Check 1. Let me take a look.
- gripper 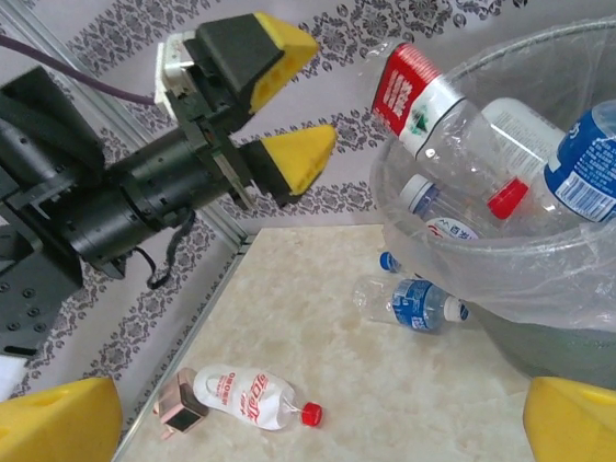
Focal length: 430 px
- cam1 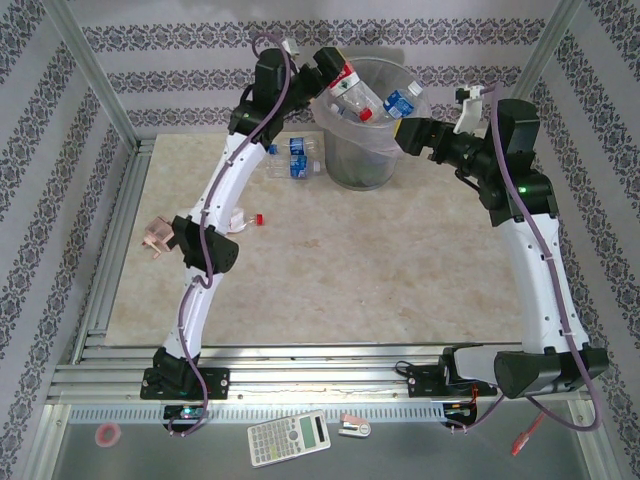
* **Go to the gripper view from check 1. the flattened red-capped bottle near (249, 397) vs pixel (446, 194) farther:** the flattened red-capped bottle near (249, 397)
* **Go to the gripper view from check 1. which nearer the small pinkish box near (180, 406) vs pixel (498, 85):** pixel (498, 85)
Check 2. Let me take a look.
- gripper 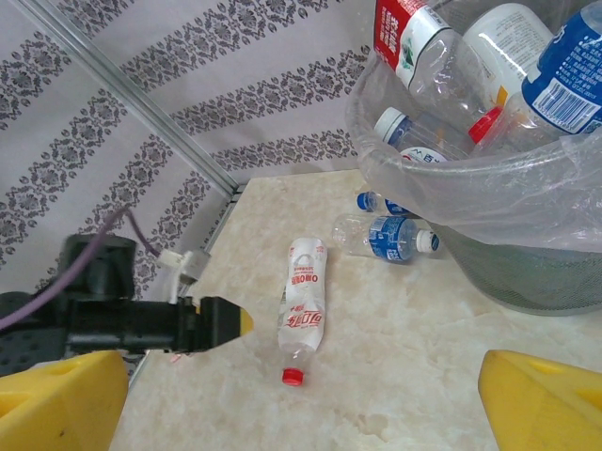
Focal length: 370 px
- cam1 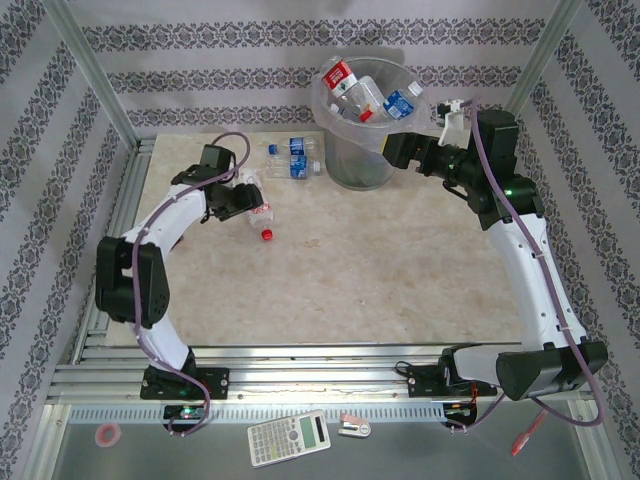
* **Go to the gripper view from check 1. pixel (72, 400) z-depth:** 8 cm
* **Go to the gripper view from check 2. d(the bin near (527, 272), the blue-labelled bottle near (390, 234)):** 20 cm
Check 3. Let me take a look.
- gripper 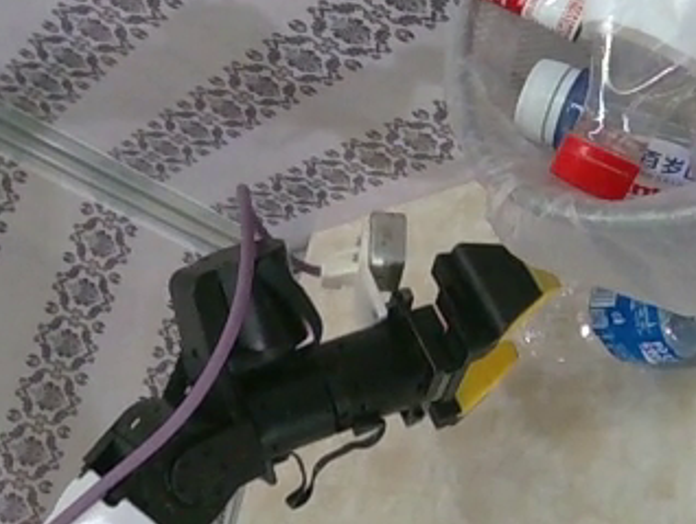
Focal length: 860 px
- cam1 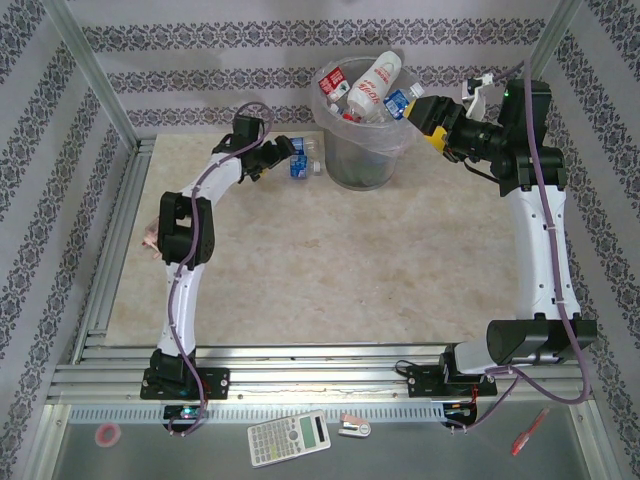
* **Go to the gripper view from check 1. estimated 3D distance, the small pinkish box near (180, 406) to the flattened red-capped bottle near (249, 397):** 13 cm
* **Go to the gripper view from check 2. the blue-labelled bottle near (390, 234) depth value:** 52 cm
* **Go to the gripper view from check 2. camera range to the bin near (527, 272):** 34 cm
